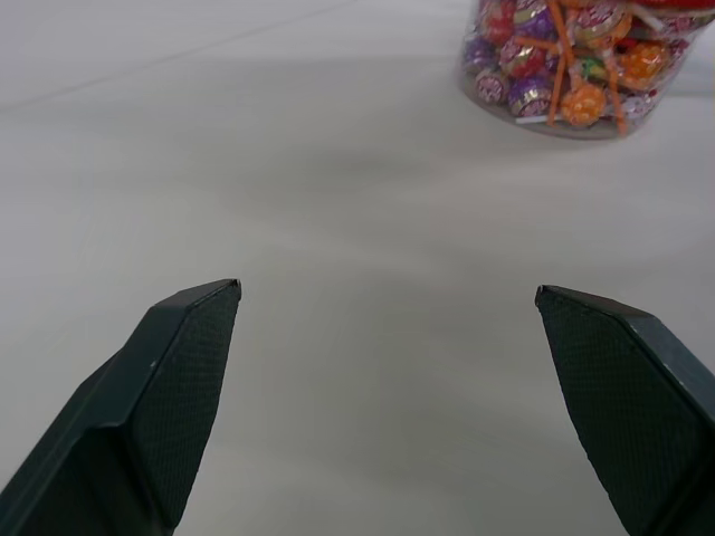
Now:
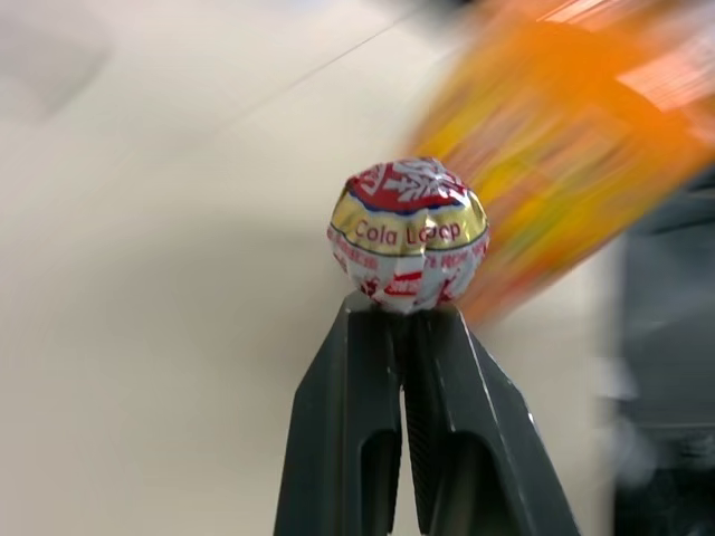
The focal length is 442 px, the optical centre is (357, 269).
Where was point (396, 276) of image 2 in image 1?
moved
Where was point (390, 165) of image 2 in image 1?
moved
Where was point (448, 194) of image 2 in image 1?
moved
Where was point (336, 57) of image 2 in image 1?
out of view
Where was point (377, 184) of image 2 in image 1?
moved
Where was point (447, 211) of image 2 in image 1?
moved
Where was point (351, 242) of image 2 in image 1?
moved
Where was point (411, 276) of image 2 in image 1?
moved
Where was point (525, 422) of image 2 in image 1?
on the gripper
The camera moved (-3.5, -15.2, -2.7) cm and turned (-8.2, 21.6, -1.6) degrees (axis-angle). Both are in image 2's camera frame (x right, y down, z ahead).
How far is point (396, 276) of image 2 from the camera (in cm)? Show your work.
Same point in image 1: it moved, so can't triangulate
Depth ~ 7.4 cm
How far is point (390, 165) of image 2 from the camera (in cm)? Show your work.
Same point in image 1: it moved, so can't triangulate
Depth ~ 8.2 cm
